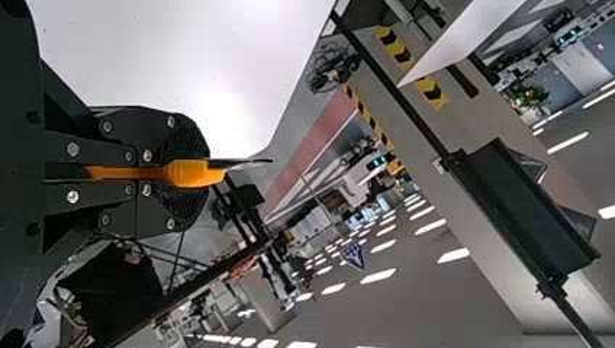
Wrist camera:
[request] In this picture, how far from the camera is the point at (315,90)?
[reply] Approximately 2.71 m
[request] quick q: the point at (453,193) farther from cam than the point at (599,184)?
[reply] No
[request] Which one is deeper in the image, the point at (495,112) or the point at (253,21)?
[reply] The point at (495,112)
